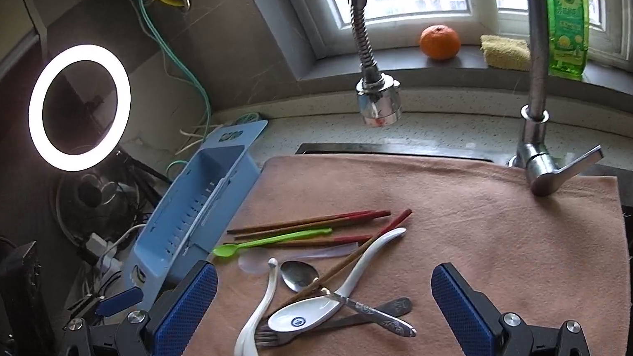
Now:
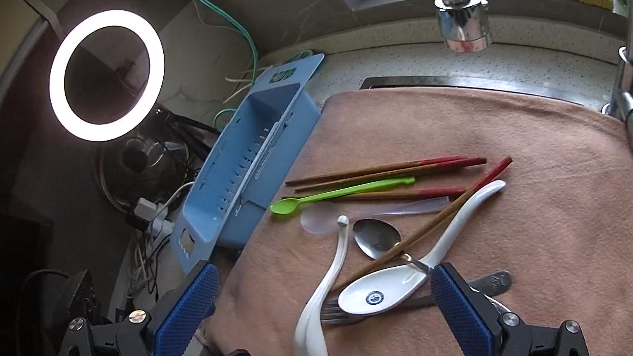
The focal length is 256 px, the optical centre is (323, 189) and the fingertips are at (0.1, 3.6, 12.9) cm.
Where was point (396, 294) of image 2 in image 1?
[315, 318]
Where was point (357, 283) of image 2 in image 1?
[284, 310]
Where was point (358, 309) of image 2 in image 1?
[285, 329]
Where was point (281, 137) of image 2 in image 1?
[225, 192]
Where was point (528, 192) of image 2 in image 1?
[426, 236]
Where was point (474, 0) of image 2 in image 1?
[387, 83]
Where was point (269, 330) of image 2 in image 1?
[212, 354]
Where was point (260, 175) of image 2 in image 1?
[205, 223]
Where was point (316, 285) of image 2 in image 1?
[251, 314]
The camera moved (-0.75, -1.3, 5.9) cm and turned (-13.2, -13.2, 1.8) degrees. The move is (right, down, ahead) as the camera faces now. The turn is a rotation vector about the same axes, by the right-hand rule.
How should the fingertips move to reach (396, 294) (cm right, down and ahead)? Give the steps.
Match in image 1: (315, 318)
Lens distortion: too large to triangulate
Depth ≈ 18.4 cm
Right of the camera ≈ 5.7 cm
Down from the camera ≈ 8.3 cm
Offset = (right, down, depth) − fingertips = (5.7, 8.3, 18.4) − (0.1, 3.6, 12.9) = (5.6, 4.7, 5.5) cm
If I closed now, would that point be between the fingertips? no
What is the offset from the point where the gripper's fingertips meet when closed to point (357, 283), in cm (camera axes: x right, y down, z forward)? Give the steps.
Match in image 1: (284, 310)
Lens distortion: too large to triangulate
Depth ≈ 20.2 cm
Right of the camera ≈ 2.8 cm
Down from the camera ≈ 7.8 cm
Offset = (right, down, depth) − fingertips = (2.8, 7.8, 20.2) − (0.1, 3.6, 12.9) = (2.7, 4.2, 7.3) cm
If I closed now, would that point be between the fingertips? no
